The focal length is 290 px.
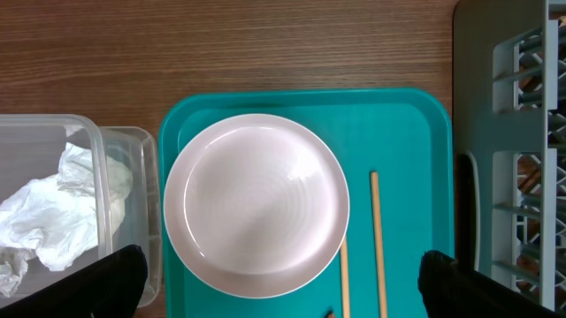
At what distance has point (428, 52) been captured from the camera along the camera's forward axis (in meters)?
0.310

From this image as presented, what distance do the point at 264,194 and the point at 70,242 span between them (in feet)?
0.623

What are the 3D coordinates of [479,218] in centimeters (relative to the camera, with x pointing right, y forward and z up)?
(18.9, 27.5, -5.7)

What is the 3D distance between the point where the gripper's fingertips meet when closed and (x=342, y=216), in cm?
20.6

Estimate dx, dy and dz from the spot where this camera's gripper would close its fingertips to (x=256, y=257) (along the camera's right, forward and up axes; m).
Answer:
(-0.029, 0.209, -0.070)

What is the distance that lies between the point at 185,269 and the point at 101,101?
0.201m

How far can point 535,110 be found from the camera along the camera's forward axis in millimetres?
218

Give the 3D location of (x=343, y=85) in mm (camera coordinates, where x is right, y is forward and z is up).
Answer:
(64, 308, 80)

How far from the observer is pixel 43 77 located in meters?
0.303

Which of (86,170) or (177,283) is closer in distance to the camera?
(86,170)

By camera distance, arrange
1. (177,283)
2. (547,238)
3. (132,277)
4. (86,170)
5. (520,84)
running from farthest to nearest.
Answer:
(177,283), (86,170), (520,84), (547,238), (132,277)

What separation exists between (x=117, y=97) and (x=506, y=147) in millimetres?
377

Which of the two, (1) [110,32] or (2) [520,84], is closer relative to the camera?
(2) [520,84]

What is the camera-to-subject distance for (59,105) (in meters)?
0.304

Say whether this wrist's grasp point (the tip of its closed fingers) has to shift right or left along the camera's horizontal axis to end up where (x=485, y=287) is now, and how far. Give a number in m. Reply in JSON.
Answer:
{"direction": "right", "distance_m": 0.049}

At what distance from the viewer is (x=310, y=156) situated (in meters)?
0.300

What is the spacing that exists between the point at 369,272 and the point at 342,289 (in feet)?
0.111

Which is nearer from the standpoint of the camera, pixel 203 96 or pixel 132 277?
pixel 132 277

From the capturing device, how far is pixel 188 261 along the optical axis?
11.39 inches

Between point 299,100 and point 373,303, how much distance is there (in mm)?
233

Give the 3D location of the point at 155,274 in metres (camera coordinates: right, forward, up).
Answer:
(-0.136, 0.303, -0.121)

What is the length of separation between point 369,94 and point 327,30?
83mm

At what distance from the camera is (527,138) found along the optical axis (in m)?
0.225

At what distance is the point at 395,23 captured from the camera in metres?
0.309

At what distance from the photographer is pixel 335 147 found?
306 mm

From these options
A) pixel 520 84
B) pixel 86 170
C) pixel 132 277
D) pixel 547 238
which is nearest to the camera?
pixel 132 277

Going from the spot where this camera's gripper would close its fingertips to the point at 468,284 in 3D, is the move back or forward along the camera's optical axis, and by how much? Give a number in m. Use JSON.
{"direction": "back", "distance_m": 0.024}
